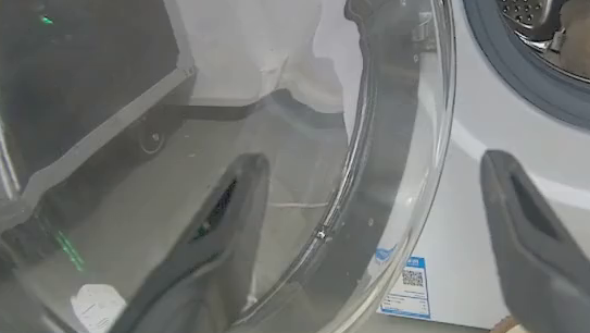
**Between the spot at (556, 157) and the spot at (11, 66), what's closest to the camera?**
The spot at (11, 66), by the look of it.

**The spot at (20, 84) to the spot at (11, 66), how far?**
About 0.007 m.

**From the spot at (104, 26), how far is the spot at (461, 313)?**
About 0.586 m.

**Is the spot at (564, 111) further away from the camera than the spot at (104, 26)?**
yes

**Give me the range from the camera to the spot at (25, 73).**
Approximately 0.217 m.

